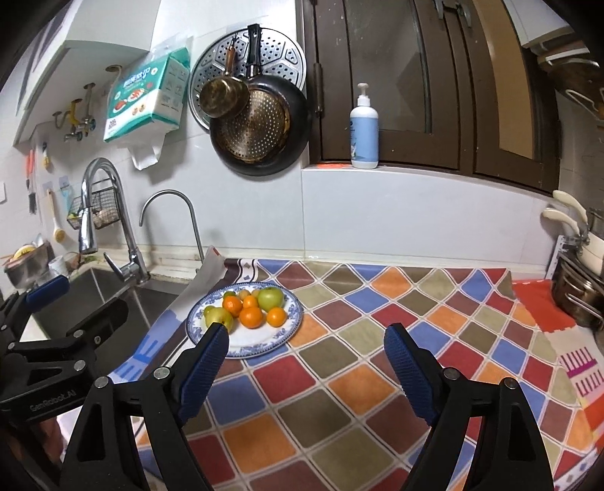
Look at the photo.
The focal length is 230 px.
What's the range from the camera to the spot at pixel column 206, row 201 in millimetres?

approx. 557 mm

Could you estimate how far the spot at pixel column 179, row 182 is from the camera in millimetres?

approx. 553 mm

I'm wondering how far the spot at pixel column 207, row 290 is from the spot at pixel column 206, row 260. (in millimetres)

approx. 69 mm

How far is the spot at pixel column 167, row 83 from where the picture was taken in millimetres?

approx. 370 mm

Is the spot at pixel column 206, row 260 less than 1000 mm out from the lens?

yes

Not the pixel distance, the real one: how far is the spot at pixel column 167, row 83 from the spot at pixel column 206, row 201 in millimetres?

approx. 324 mm

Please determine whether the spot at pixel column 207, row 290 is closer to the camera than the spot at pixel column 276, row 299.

no

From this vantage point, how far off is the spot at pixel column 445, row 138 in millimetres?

approx. 439 mm

